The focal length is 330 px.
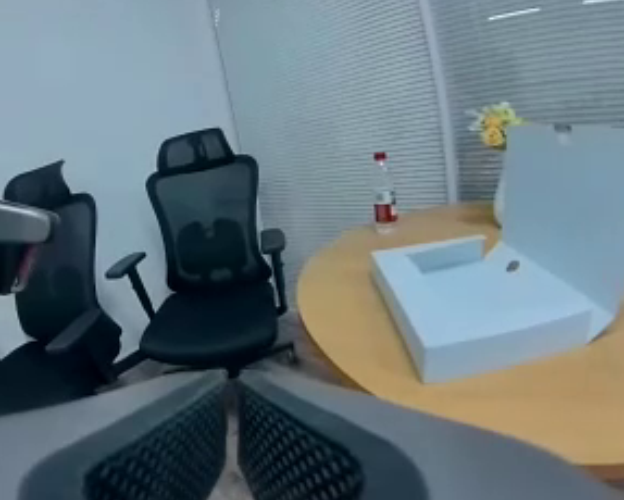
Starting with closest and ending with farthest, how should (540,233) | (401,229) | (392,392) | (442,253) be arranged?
(392,392) < (540,233) < (442,253) < (401,229)

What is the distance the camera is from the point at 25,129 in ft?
3.38

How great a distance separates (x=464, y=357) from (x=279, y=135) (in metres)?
1.45

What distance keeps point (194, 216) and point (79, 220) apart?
0.50 m

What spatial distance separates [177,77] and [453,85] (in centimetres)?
144.1

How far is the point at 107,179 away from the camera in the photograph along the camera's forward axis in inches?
54.22

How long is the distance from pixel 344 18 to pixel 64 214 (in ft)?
4.58

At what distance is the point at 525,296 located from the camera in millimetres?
527

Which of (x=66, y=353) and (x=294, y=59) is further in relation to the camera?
(x=294, y=59)

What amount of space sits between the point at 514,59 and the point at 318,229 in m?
1.11

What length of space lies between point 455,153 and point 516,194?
2.168 feet

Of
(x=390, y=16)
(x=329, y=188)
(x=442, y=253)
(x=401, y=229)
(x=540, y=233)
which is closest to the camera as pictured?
(x=540, y=233)

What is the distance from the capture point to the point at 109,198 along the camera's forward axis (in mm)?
1398

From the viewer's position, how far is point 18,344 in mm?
1077

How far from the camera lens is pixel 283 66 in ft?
4.70

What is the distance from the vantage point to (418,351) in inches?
16.40

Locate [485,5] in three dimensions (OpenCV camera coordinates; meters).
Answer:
(0.647, -0.808, 0.933)

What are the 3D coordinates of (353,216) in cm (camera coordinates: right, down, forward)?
(19.5, -15.5, 154.9)

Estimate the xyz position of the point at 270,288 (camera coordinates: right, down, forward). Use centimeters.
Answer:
(-17.4, 16.5, 140.8)

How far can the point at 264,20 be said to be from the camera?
1375mm

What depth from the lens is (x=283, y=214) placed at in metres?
1.77

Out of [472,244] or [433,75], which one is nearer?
[472,244]
